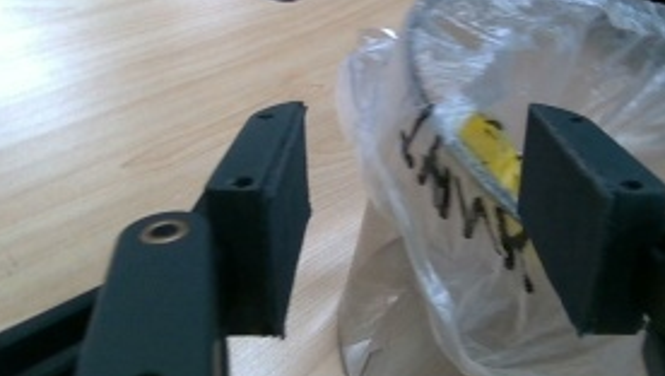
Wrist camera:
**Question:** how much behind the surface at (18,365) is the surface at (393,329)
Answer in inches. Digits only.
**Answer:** 5.0

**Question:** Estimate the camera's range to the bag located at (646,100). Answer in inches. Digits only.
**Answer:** 7.4

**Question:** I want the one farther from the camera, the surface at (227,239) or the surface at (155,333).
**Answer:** surface at (227,239)

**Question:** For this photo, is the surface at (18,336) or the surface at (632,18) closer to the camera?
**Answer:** surface at (18,336)

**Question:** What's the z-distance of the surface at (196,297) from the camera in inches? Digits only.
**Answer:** 2.5

